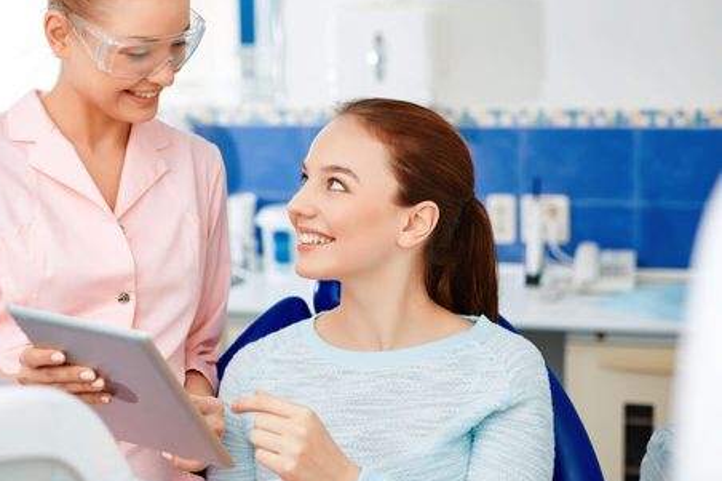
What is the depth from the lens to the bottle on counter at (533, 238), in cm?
359.0
